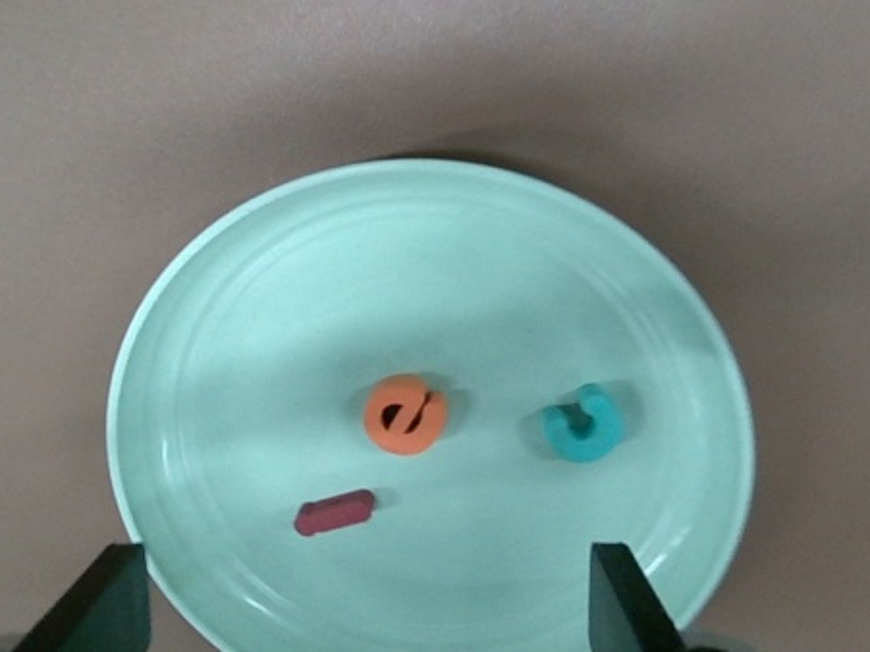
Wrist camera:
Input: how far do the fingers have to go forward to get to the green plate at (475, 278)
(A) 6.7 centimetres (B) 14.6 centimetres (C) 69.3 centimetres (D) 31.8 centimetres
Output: (A) 6.7 centimetres
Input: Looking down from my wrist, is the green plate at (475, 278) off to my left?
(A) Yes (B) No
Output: (B) No
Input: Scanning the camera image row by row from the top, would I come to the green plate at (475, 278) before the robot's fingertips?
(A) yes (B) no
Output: (A) yes
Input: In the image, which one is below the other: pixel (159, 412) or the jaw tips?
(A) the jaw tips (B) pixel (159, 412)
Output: (A) the jaw tips
